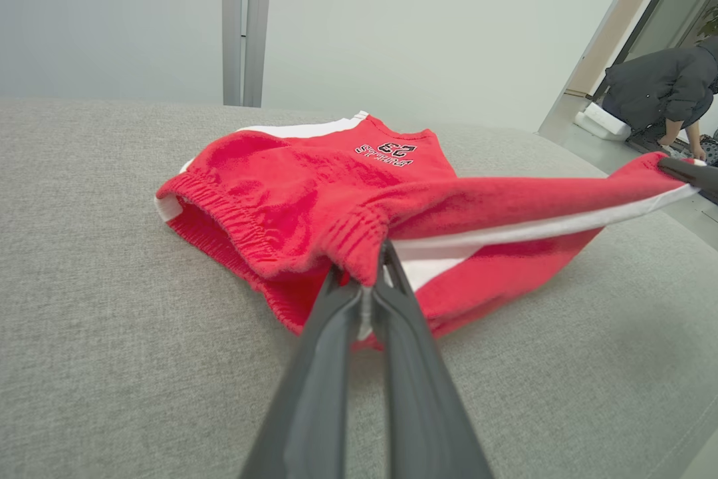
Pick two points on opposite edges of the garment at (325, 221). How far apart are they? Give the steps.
Actual span ≈ 27.3 cm
Opposite edges: (163, 219), (601, 227)
Span in the image = √((601 − 163)² + (227 − 219)²) = 438 px
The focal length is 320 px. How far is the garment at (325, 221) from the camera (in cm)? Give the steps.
Depth = focal length × actual span ÷ span in the image = 320 × 27.3 ÷ 438 = 19.9 cm
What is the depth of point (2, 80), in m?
0.48
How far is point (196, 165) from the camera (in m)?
0.20
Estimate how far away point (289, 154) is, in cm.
27.2
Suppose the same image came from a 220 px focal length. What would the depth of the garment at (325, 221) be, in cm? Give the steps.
Depth = focal length × actual span ÷ span in the image = 220 × 27.3 ÷ 438 = 13.7 cm
